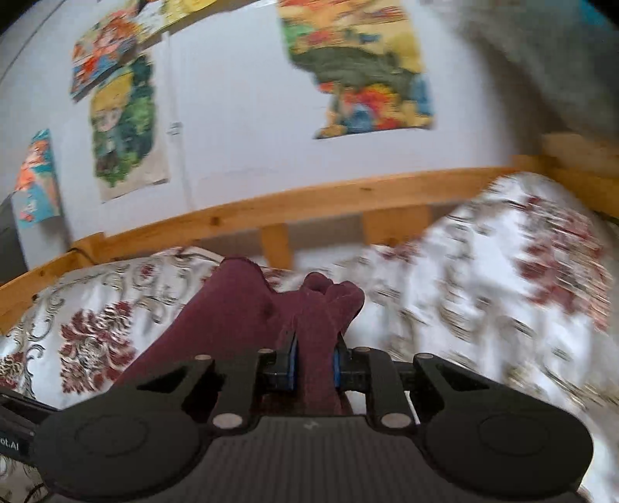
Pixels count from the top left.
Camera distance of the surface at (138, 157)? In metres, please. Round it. About 0.56 metres.
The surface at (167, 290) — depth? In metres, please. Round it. About 0.47 metres.
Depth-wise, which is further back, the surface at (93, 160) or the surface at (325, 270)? The surface at (93, 160).
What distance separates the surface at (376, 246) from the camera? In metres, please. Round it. About 0.47 metres.
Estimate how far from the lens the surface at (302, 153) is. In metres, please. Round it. About 0.52 metres.
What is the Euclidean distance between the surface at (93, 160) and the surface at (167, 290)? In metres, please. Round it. About 0.49 metres.
